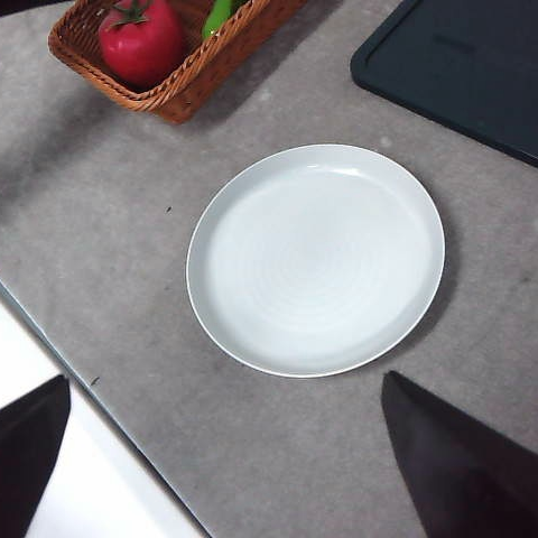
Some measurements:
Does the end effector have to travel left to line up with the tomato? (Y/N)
Y
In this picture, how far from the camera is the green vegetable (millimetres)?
465 mm
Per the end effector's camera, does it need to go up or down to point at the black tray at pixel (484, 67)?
up
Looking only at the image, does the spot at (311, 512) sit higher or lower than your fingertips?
lower
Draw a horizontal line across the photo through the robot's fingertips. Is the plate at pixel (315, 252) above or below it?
above
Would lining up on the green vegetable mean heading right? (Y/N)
N
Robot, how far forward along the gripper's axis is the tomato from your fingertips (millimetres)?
383 mm
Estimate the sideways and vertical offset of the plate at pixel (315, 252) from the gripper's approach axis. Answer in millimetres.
right by 66 mm, down by 54 mm
